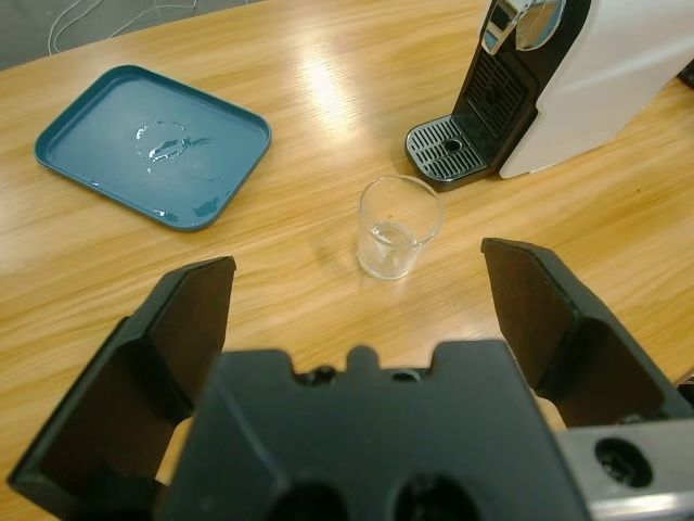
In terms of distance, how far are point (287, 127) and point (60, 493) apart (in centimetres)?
41.4

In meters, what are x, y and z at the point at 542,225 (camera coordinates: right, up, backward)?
(0.216, 0.064, -0.369)

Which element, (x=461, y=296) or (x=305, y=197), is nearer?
(x=461, y=296)

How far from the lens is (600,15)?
0.212 meters

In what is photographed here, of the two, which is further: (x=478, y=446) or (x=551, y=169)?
(x=551, y=169)

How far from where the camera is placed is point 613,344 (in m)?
0.068

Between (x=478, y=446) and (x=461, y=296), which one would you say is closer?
(x=478, y=446)

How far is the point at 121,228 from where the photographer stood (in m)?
0.337

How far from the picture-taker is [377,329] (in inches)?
12.46

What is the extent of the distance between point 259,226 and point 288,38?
0.991 feet

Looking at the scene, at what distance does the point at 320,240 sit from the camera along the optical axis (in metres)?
0.347

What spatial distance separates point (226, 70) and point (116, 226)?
0.825 feet

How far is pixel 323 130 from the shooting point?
399mm

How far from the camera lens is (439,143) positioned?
37.0cm

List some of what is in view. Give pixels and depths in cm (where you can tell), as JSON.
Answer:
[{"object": "white coffee machine", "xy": [564, 76], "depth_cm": 25.3}, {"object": "teal square tray", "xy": [153, 142], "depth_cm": 37.4}, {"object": "small clear glass", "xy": [398, 228]}]

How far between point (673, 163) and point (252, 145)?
1.792 feet

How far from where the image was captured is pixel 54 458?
0.053m

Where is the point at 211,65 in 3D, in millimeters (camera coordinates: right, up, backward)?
(-189, 287, -427)
